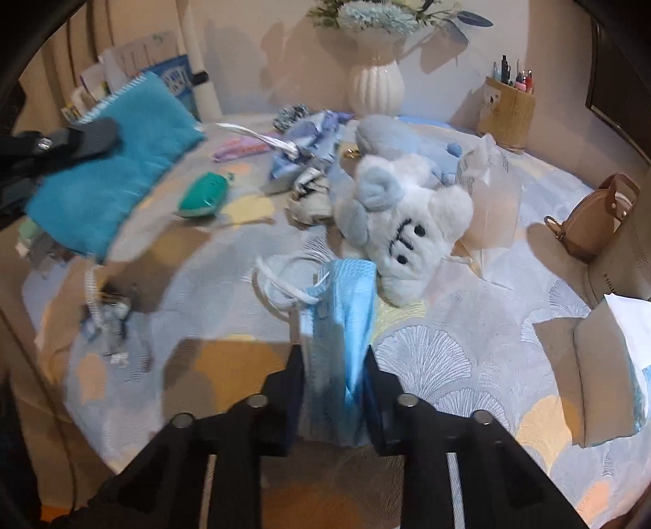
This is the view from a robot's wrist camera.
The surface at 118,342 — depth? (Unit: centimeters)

around 14.1 cm

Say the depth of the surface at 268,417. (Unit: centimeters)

around 7.1 cm

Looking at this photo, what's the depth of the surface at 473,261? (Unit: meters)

around 0.160 m

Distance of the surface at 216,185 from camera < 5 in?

no

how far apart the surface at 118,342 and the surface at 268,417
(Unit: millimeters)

around 160 mm

